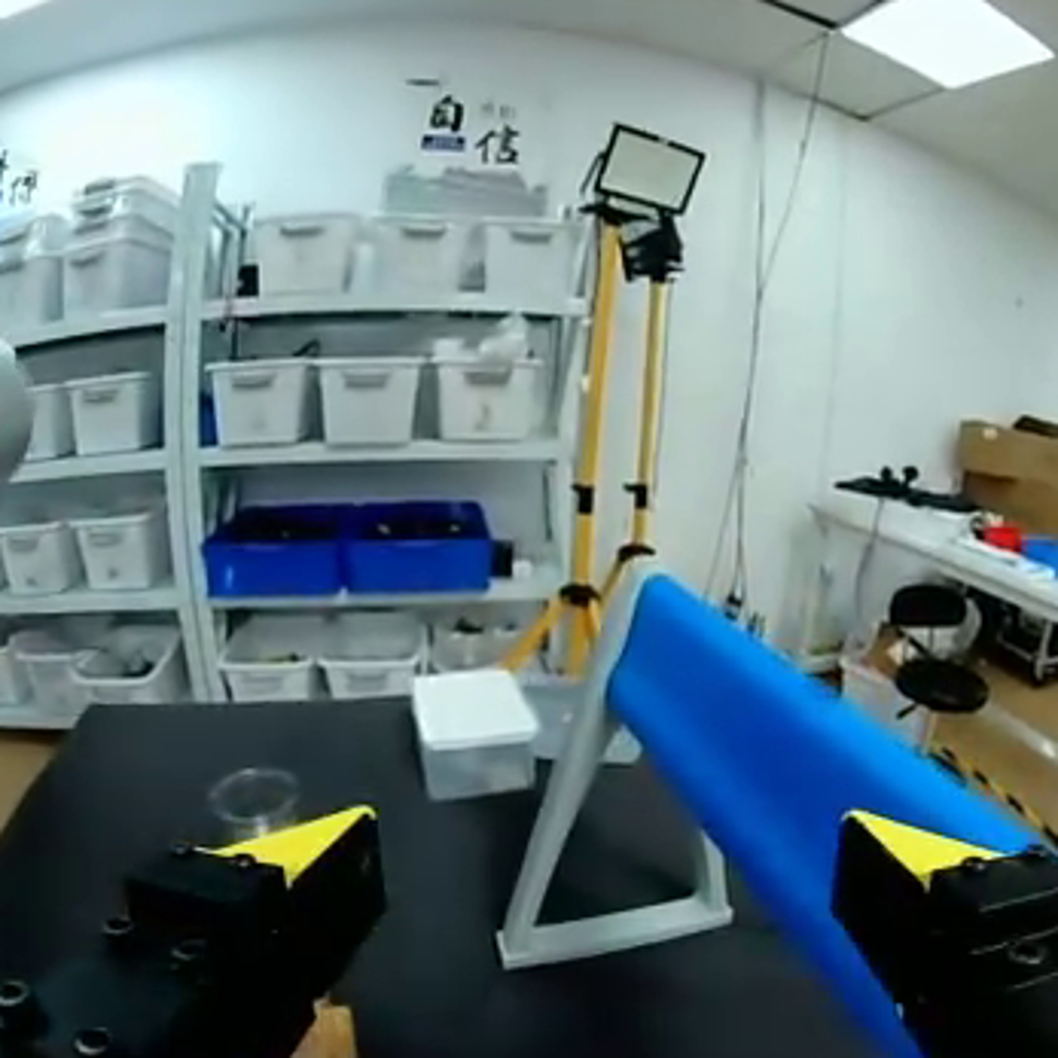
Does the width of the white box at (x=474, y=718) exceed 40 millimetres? yes
